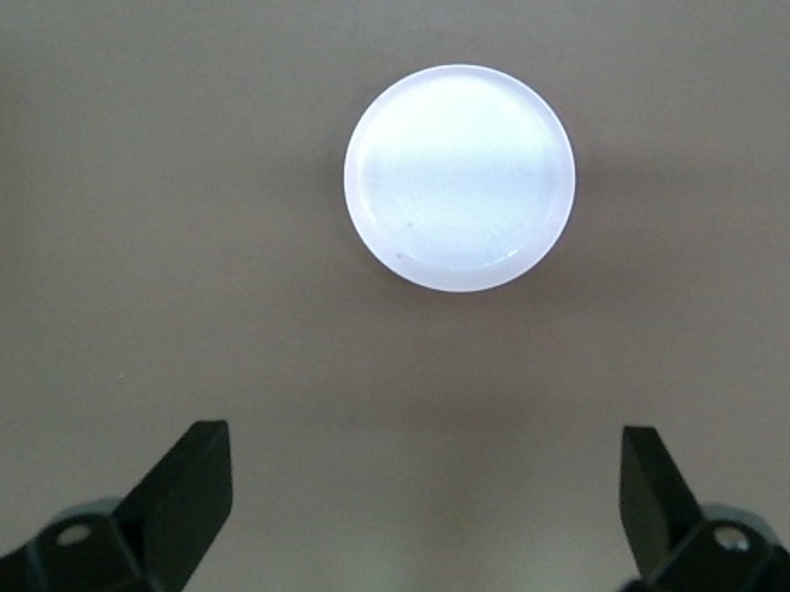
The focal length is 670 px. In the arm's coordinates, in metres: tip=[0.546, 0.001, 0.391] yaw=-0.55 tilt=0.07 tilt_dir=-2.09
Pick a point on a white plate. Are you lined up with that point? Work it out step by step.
White plate: pixel (458, 160)
Spot straight below the gripper: (457, 184)
Offset right in the picture ≈ 0.002 m
Offset up in the picture ≈ 0.020 m
Picture right, in the arm's axes = (cos(yaw), sin(yaw)) = (cos(-0.55), sin(-0.55)) = (0.853, -0.523)
Picture up, in the arm's axes = (-sin(yaw), cos(yaw)) = (0.523, 0.853)
Move = offset right * picture right + offset up * picture up = 0.002 * (0.853, -0.523) + 0.020 * (0.523, 0.853) = (0.012, 0.016) m
Goal = tip + move = (0.546, 0.001) + (0.012, 0.016) = (0.558, 0.017) m
Length of the move = sqrt(0.012^2 + 0.016^2) = 0.02000 m
Lined up (within 0.02 m)? 0.02000 >= 0.02, so no
